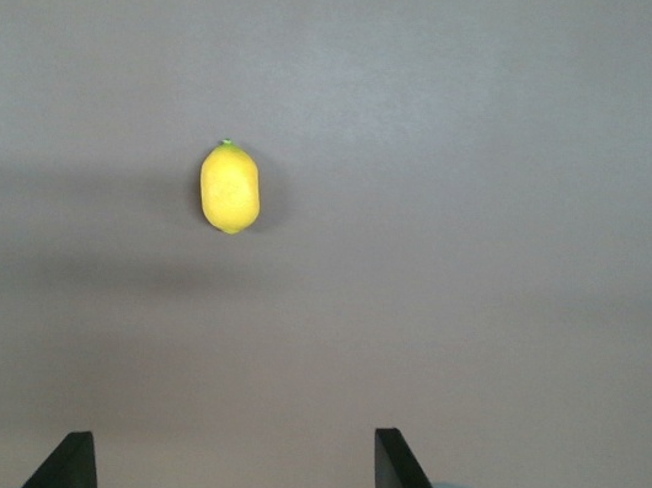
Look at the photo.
A ruler laid along the lemon @ 230,188 would read about 92 millimeters.
Measured from the camera, the lemon @ 230,188 is 455 millimeters away.
Measured across, the lemon @ 230,188 comes to 58 millimeters.
